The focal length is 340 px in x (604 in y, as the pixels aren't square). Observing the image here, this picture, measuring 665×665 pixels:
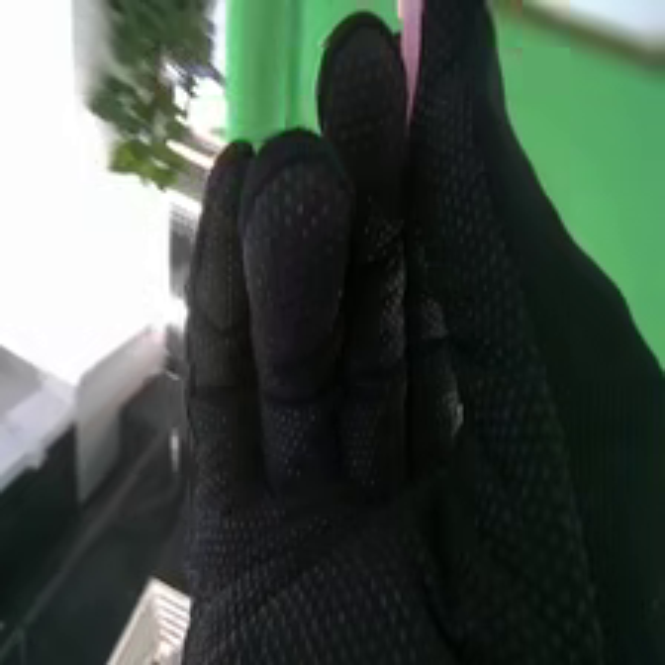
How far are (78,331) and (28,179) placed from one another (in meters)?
0.688

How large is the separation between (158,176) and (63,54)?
697 millimetres

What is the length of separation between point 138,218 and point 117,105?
660 millimetres

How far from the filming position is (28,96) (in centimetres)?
215.4

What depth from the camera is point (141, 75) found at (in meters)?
2.482

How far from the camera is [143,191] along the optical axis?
299.5cm

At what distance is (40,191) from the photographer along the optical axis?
230.6 cm

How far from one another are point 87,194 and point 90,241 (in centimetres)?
21.7

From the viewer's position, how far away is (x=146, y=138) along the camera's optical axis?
2.608m

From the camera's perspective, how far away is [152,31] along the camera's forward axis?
2386 millimetres

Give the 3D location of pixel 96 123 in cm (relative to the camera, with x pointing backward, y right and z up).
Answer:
(-247.4, -178.1, 86.8)

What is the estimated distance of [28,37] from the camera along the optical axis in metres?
2.095

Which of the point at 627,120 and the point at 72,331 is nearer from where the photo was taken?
the point at 627,120

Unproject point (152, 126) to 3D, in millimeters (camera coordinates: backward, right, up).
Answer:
(-2606, -1430, 899)

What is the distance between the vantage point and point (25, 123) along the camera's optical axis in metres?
2.175

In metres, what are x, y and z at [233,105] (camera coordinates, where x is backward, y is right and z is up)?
(-1.167, -0.358, 0.442)

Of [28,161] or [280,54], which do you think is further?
[28,161]

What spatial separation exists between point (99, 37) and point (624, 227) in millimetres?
3013

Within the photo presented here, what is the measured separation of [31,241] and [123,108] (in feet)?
2.711

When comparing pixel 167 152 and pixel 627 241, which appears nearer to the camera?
pixel 627 241

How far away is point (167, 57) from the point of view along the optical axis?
2.489 metres
